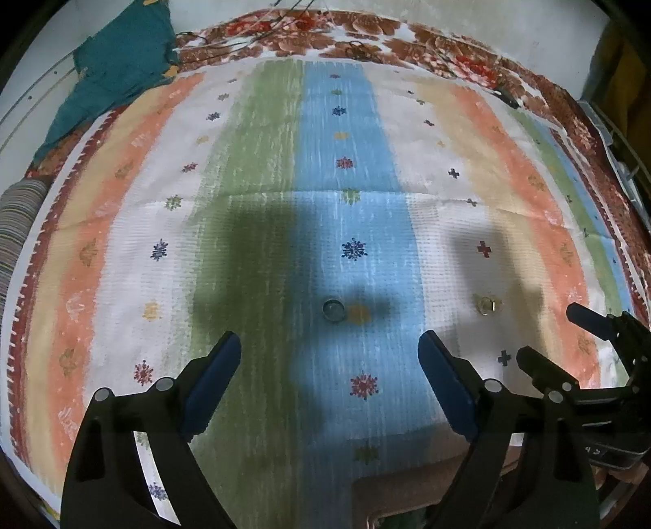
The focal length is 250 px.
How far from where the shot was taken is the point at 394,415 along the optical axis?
0.17 metres

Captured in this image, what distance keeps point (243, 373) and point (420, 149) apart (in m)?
0.32

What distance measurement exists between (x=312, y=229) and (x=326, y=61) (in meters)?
0.44

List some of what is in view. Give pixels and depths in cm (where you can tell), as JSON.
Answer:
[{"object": "small round ring", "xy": [334, 310]}, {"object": "teal garment", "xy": [118, 68]}, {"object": "striped cloth", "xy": [260, 227], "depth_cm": 22.2}, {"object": "brown floral sheet", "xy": [407, 41]}]

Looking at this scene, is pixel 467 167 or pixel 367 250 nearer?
pixel 367 250

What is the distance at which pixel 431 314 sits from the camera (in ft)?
0.66

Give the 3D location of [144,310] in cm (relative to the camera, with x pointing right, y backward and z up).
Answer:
(-16.8, -17.9, -3.8)

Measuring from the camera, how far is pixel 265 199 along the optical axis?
9.28 inches

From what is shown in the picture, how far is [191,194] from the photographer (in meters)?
0.23

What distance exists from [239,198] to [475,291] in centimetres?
25.0

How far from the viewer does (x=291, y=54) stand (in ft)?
1.34

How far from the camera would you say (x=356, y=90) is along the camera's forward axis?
0.34m

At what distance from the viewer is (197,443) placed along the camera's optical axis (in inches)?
5.44

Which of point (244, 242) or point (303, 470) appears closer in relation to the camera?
point (303, 470)

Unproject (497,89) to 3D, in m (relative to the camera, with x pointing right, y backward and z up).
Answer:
(0.475, -0.448, 0.506)

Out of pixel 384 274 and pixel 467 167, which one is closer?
pixel 384 274

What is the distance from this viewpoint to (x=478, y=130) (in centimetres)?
33.8

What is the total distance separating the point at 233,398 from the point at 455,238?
9.80 inches
